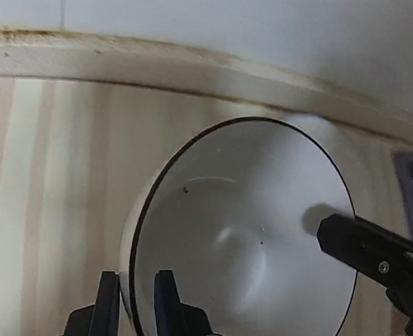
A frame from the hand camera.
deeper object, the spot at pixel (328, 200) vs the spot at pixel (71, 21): The spot at pixel (71, 21).
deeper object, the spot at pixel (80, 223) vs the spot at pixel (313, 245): The spot at pixel (80, 223).
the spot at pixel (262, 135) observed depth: 5.9 inches.
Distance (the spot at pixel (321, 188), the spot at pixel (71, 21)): 7.6 inches.
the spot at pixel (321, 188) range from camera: 6.2 inches.
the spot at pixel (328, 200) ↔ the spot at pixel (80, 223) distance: 5.8 inches.
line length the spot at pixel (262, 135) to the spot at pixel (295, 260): 2.6 inches.
